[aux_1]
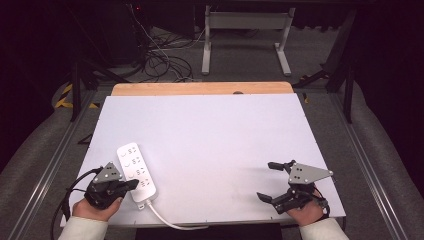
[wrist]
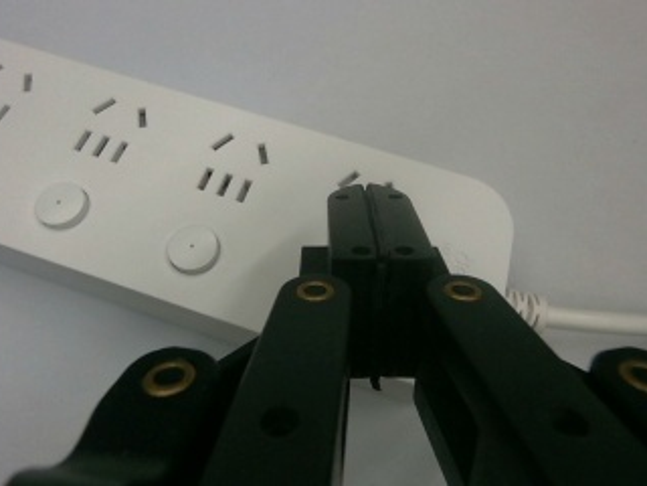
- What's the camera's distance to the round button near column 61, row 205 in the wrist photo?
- 12.9 cm
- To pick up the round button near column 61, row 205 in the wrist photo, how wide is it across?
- 1.5 cm
